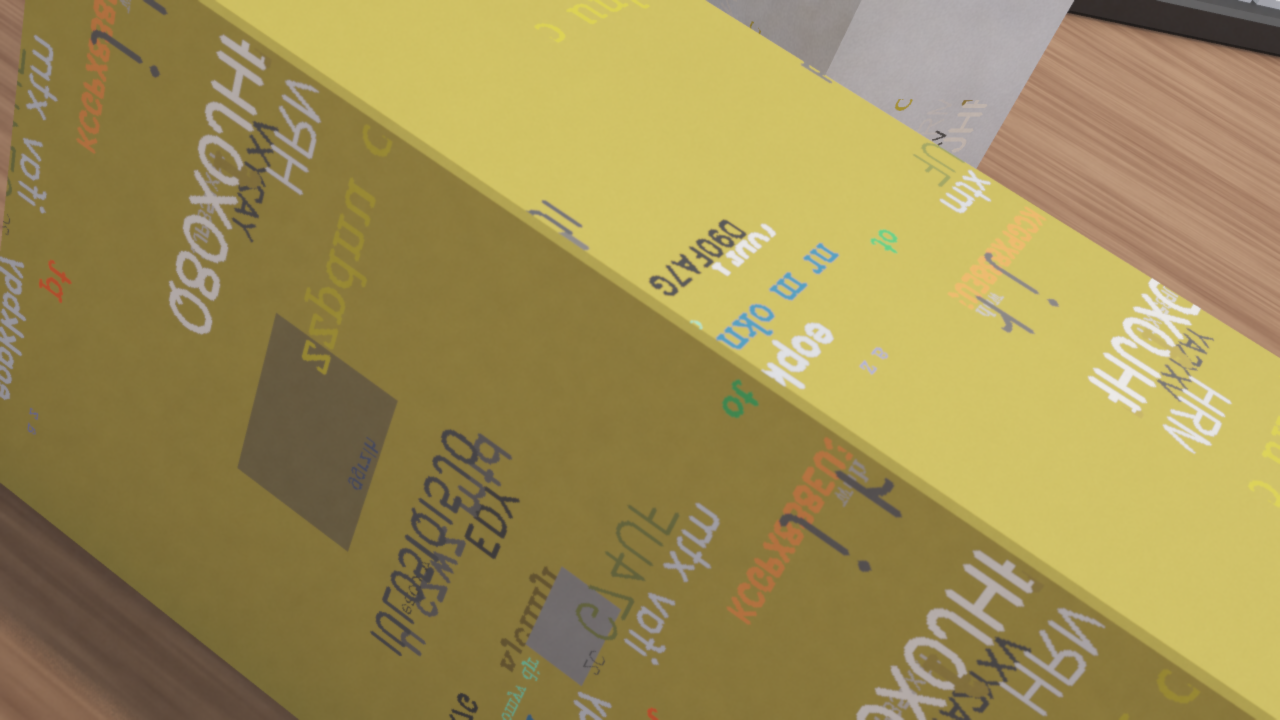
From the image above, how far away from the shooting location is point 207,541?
23.1 cm

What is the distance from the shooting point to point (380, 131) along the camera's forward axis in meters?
0.179

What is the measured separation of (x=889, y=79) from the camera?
390mm

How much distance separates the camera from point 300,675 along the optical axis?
9.21 inches

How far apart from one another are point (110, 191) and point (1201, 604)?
141 mm

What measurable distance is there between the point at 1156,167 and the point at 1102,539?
1.091 feet

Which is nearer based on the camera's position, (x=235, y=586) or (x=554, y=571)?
(x=554, y=571)

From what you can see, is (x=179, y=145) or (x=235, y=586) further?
(x=235, y=586)

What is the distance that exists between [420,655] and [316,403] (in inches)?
1.52

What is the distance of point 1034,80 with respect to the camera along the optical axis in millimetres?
488

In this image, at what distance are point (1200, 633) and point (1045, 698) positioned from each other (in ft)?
0.057

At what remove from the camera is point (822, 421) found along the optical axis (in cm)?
16.6

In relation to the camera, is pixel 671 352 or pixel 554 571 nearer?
pixel 671 352

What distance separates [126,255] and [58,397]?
3.4 cm

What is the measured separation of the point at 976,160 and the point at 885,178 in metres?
0.234

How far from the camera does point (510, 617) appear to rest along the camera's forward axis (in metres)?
0.204

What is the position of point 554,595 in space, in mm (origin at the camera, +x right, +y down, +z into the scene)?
(-11, 29, 198)

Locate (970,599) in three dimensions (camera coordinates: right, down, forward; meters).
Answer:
(0.034, 0.025, 0.166)

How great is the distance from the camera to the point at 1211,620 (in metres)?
0.162

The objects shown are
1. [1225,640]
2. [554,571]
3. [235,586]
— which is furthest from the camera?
[235,586]

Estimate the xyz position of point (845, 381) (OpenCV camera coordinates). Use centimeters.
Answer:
(2.2, 0.2, 17.1)

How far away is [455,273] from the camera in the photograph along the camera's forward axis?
0.183 m

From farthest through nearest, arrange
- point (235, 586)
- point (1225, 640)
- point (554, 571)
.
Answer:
point (235, 586) > point (554, 571) > point (1225, 640)
